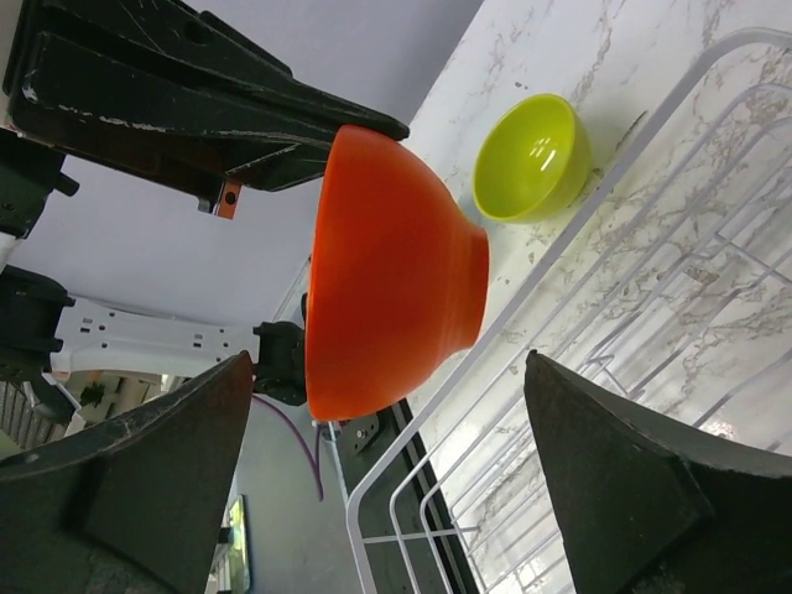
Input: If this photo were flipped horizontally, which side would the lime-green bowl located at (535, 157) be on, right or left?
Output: left
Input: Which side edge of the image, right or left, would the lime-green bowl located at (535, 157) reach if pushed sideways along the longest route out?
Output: left
